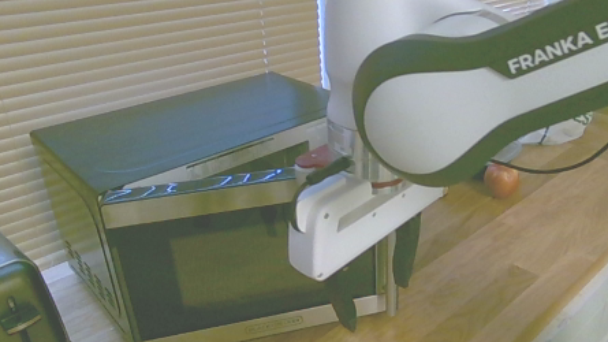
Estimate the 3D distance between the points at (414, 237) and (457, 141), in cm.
28.1
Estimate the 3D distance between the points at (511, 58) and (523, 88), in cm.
1.8
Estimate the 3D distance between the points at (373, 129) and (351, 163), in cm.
13.0
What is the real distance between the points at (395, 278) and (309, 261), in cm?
18.0
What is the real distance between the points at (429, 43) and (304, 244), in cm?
21.5
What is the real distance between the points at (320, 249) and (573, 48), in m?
0.263
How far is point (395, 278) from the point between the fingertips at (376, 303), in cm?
4.1
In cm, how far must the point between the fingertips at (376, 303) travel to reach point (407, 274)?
4.6
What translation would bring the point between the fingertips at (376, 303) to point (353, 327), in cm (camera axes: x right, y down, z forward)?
-2.4, 1.3, -4.2
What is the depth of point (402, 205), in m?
0.537
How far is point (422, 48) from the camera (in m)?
0.327
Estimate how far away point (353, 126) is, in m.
0.457
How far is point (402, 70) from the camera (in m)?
0.328
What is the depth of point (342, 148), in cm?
47.3
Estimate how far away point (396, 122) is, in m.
0.332
